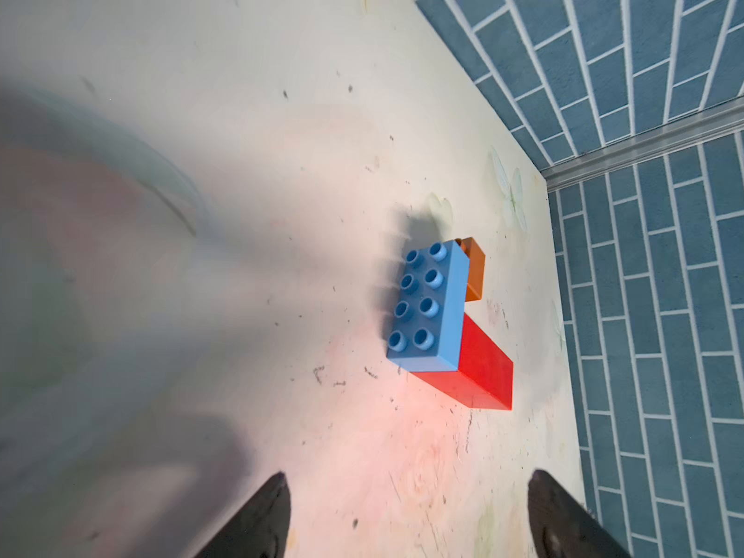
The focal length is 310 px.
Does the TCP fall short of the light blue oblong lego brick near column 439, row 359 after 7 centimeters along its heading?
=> no
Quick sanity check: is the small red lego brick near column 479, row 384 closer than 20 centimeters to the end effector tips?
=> yes
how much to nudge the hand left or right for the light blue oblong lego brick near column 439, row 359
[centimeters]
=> 1.4 centimeters to the right
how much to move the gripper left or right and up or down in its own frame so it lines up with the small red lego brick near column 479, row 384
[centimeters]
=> 3.8 centimeters to the right, then 2.7 centimeters down
